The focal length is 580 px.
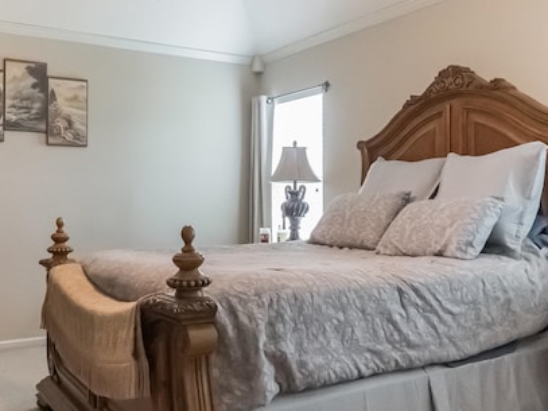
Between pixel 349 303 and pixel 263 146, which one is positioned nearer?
pixel 349 303

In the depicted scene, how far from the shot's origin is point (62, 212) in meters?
4.66

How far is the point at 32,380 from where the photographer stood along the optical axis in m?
3.62

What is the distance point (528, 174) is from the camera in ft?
10.2

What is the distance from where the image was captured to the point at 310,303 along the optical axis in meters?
2.08

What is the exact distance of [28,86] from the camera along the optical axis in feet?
14.7

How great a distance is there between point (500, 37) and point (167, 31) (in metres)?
2.75

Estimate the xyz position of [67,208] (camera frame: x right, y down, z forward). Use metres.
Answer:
(-1.69, 0.02, 4.69)

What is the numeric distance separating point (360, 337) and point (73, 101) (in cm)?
344

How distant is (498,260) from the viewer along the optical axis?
2830 millimetres

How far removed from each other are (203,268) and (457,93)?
2.23m

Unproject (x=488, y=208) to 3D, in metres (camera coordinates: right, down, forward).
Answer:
(1.04, 0.01, 2.93)

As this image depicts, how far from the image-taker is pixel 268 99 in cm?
551

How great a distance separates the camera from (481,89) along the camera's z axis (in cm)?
365

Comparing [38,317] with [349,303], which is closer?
[349,303]

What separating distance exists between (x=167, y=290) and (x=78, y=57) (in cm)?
339

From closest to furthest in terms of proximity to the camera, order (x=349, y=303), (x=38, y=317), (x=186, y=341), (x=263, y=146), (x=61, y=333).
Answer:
1. (x=186, y=341)
2. (x=349, y=303)
3. (x=61, y=333)
4. (x=38, y=317)
5. (x=263, y=146)

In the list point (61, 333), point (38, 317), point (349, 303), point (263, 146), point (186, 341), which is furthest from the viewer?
point (263, 146)

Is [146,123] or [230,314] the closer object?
[230,314]

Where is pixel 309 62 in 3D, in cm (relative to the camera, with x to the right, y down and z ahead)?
(30, -125, 509)

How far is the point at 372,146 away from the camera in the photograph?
440cm

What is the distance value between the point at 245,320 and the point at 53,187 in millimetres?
3239

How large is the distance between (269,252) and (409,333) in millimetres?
1177
